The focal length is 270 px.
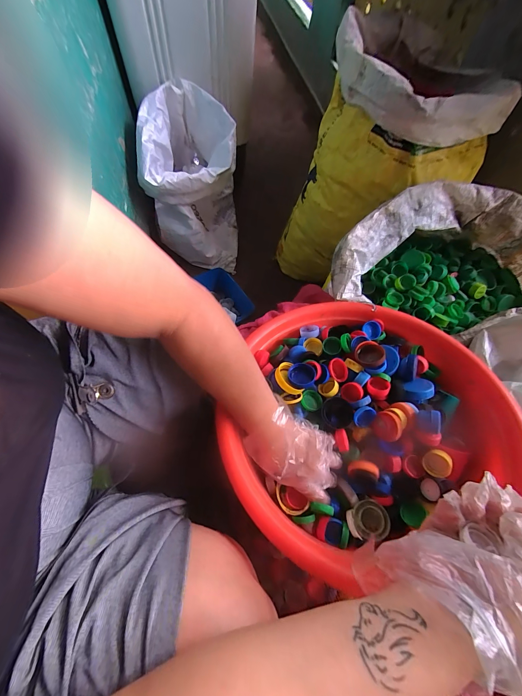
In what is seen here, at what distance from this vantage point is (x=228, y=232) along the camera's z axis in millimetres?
971

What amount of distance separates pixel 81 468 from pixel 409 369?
44.6cm

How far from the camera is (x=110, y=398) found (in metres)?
0.323

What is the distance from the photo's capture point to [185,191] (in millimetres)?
721

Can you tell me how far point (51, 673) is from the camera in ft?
0.626

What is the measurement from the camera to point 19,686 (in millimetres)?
188

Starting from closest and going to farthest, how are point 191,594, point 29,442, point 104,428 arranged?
1. point 29,442
2. point 191,594
3. point 104,428

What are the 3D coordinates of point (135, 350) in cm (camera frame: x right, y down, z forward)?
(-14.5, 0.3, 31.5)

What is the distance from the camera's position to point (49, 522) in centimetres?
24.7

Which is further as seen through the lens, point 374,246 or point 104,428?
point 374,246

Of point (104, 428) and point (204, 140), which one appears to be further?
point (204, 140)

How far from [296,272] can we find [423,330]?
0.531 m

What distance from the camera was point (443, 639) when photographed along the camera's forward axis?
0.177 meters

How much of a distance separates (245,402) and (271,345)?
0.161m

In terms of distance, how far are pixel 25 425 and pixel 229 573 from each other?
0.213 m

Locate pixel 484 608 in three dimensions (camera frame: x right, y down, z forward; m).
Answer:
(0.140, 0.162, 0.172)

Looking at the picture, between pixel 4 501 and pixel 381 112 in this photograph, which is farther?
pixel 381 112

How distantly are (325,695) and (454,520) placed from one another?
164mm

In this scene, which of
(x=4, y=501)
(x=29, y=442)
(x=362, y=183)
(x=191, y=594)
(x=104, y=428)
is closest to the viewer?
(x=4, y=501)

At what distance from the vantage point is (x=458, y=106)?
43.4cm

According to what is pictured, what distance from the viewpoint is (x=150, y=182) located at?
2.219 feet

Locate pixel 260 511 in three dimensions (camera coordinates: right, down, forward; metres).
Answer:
(-0.001, 0.176, 0.296)

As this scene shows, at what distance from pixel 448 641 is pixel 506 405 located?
299 millimetres
